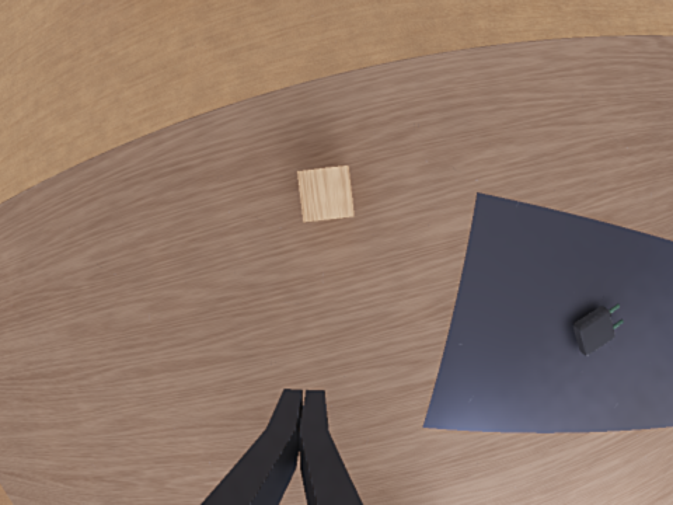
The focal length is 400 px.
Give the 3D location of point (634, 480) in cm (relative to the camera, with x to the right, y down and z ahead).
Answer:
(40.5, 31.0, 37.3)

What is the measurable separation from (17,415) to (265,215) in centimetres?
44.7

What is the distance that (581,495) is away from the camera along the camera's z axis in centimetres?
37.6

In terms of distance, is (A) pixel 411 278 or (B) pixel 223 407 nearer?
(A) pixel 411 278

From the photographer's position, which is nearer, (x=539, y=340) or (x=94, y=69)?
(x=539, y=340)

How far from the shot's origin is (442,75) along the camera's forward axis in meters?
0.311

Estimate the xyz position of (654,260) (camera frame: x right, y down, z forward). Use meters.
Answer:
(0.335, 0.008, 0.328)

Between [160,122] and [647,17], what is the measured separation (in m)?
1.900

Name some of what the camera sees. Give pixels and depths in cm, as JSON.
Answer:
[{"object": "cube", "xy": [325, 194], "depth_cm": 29.2}, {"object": "plug", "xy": [595, 330], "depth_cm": 32.4}]

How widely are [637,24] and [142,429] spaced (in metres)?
1.893

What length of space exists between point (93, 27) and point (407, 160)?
147.5cm

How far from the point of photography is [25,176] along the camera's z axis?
4.016 feet

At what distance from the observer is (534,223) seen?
32.8cm

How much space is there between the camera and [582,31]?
1.089 metres

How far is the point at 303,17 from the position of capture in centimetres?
112.3

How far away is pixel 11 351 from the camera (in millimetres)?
367

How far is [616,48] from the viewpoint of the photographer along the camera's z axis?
297 mm
